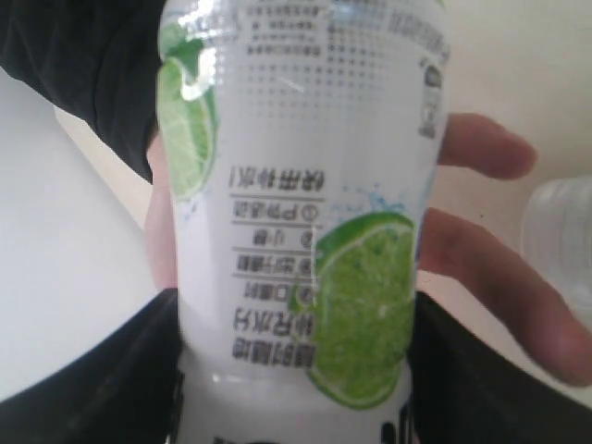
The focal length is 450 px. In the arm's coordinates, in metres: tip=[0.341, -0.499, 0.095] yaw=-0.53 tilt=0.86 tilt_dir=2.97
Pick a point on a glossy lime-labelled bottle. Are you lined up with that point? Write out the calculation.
Glossy lime-labelled bottle: at (296, 213)
Going straight down, the gripper lands at: (412, 240)
Offset right in the image ≈ 0.008 m (measured parallel to the ground, though from here the point appears left of the landing spot)
Offset up in the image ≈ 0.045 m
Image right, in the arm's axes = (cos(yaw), sin(yaw)) = (cos(-0.53), sin(-0.53)) = (0.863, -0.506)
Image up, in the arm's axes = (-sin(yaw), cos(yaw)) = (0.506, 0.863)
Move = offset right · image right + offset up · image up = 0.008 · (0.863, -0.506) + 0.045 · (0.506, 0.863) = (0.030, 0.035) m
New position = tip + move = (0.341, -0.499) + (0.030, 0.035) = (0.371, -0.464) m
Length of the move = √(0.030² + 0.035²) = 0.046 m
Lined up (within 0.02 m)? 0.046 ≥ 0.02, so no
